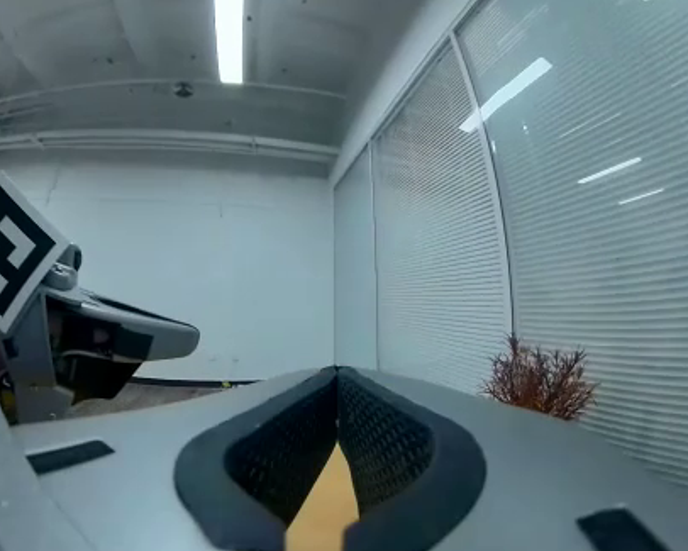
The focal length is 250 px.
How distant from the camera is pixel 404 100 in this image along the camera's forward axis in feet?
4.54

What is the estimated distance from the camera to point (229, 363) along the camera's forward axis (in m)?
2.59

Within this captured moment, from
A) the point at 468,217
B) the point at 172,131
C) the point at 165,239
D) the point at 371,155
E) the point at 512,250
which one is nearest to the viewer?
the point at 512,250

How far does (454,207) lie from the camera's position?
1042mm

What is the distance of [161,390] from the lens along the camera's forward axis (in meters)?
2.34

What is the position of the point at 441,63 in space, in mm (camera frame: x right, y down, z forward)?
(513, -1079, 1018)

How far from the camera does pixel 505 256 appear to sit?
0.80 metres

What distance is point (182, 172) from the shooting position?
103.36 inches

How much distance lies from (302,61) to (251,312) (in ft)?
9.12

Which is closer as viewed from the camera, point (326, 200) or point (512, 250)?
point (512, 250)

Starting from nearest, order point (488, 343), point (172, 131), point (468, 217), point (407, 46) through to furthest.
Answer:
point (488, 343) → point (468, 217) → point (407, 46) → point (172, 131)

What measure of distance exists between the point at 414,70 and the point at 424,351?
1.57 metres

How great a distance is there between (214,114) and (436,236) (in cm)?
298.2

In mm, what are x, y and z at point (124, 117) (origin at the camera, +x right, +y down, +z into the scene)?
(-2900, -1993, 2346)

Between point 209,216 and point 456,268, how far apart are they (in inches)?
104.88

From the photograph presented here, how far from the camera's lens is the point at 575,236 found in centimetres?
56.5

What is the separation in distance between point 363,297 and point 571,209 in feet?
5.16

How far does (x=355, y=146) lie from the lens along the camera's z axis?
7.068 feet

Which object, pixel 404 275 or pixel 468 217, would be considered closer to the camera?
pixel 468 217

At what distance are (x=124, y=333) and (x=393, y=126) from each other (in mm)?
1799

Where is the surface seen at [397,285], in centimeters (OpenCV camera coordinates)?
(32.0, 6.4, 152.7)

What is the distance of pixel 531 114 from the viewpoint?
2.087 ft

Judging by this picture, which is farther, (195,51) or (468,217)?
(195,51)
